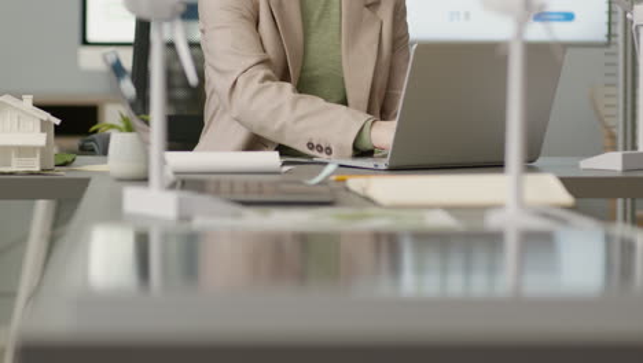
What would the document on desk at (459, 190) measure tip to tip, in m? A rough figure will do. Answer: 0.3 m
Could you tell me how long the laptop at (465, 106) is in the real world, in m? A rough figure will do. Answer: 0.4 m
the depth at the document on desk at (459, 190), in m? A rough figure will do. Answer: 2.0 m
